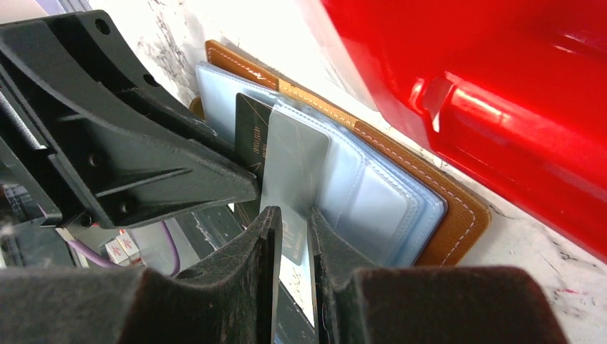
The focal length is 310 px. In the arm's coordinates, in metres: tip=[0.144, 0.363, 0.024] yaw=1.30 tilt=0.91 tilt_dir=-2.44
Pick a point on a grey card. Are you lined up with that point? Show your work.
Grey card: at (298, 143)
Spot straight below the gripper: (302, 209)
Gap right in the picture ≈ 0.000 m
Gap up in the picture ≈ 0.034 m
Picture right, in the arm's axes = (cos(yaw), sin(yaw)) = (cos(1.30), sin(1.30)) = (0.267, 0.964)
Picture up, in the arm's axes = (-sin(yaw), cos(yaw)) = (-0.964, 0.267)
Move = gap right × picture right + gap up × picture up = 0.000 × (0.267, 0.964) + 0.034 × (-0.964, 0.267) = (-0.033, 0.009) m
New position = tip + move = (0.144, 0.363) + (-0.033, 0.009) = (0.111, 0.372) m
Distance to move = √((-0.033)² + 0.009²) = 0.034 m
Lined up (within 0.02 m)? 0.034 ≥ 0.02, so no
